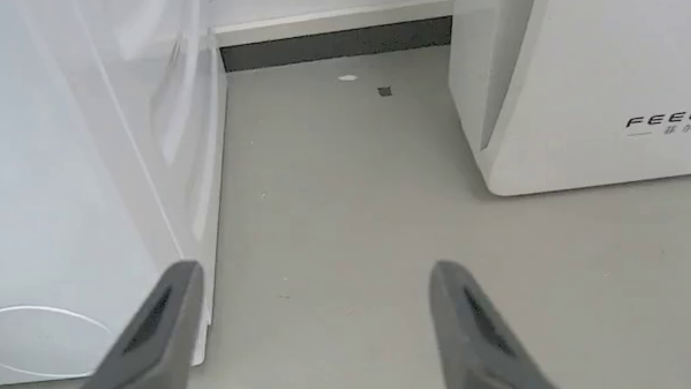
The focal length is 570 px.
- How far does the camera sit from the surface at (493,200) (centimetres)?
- approximately 64.3 centimetres
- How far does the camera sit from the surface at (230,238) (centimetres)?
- approximately 63.3 centimetres
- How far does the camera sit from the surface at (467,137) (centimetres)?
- approximately 66.9 centimetres
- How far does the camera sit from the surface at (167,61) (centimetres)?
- approximately 50.2 centimetres
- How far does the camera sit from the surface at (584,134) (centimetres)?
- approximately 56.2 centimetres
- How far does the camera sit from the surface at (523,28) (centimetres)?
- approximately 51.7 centimetres
